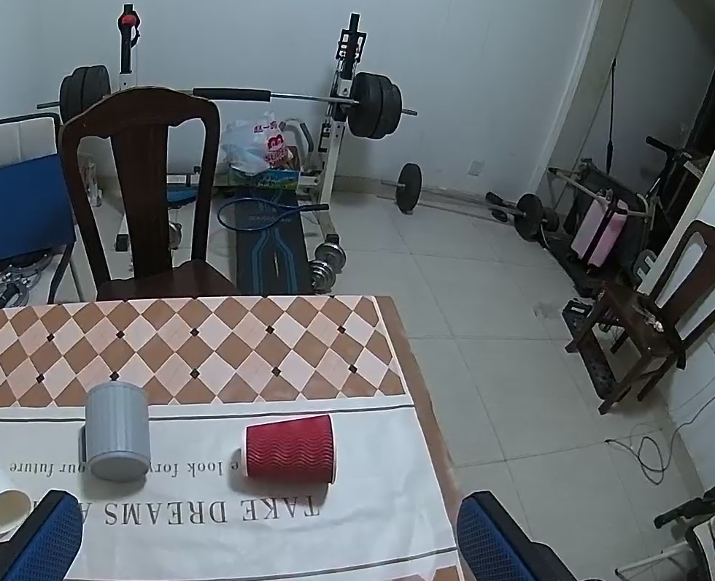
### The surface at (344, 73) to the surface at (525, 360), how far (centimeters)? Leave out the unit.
141.0

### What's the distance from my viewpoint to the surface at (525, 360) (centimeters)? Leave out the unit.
177.9

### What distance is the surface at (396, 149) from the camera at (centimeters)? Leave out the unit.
238.3

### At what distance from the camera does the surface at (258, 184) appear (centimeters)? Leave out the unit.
185.4

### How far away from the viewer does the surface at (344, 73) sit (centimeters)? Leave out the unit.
178.9

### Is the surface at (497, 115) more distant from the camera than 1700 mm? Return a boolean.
True

